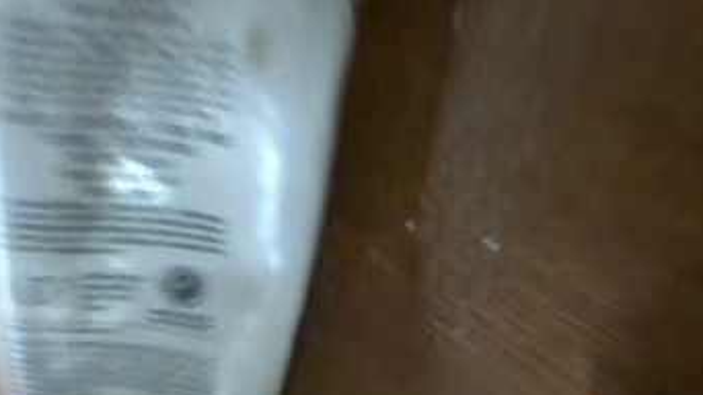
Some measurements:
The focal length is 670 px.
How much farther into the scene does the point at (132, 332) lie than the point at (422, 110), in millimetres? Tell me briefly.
About 24 mm.
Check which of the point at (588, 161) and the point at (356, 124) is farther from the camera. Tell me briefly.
The farther one is the point at (356, 124).
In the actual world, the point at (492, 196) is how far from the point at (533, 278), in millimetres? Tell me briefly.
About 15 mm.
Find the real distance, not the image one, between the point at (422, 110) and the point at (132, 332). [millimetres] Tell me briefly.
About 78 mm apart.
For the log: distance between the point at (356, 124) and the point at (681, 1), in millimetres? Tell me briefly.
About 56 mm.
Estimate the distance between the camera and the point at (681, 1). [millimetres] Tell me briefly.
Somewhere near 89 mm.
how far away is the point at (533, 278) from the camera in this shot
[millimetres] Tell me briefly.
113 mm.
